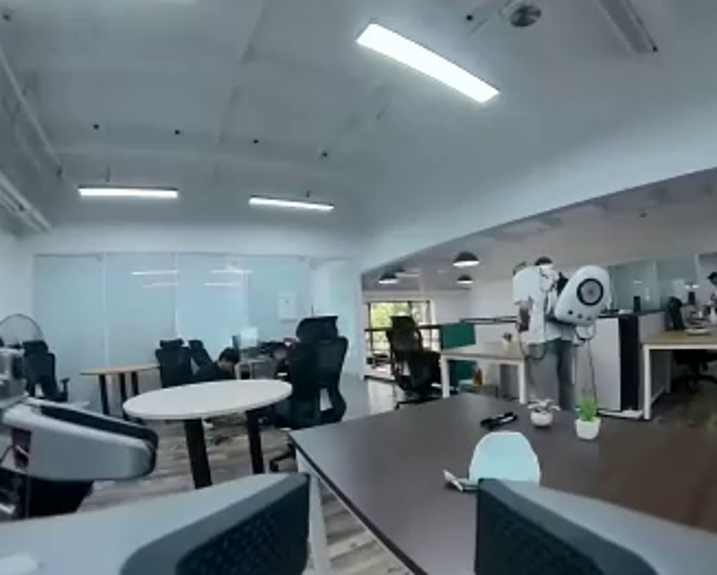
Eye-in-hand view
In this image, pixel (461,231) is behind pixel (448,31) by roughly 1.63 m.
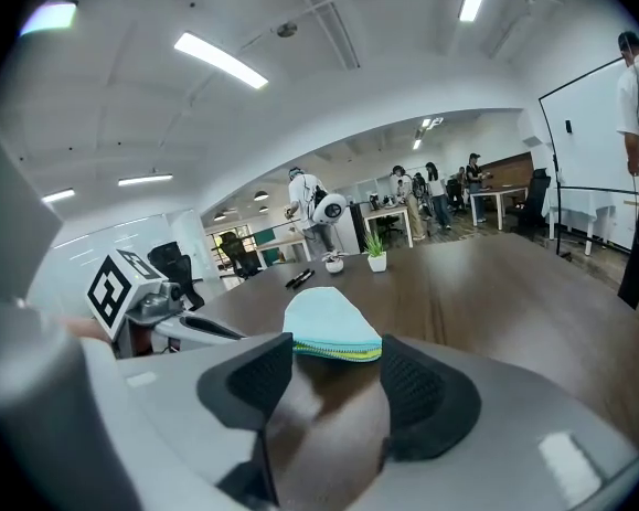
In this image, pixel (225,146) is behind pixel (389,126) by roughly 1.26 m.
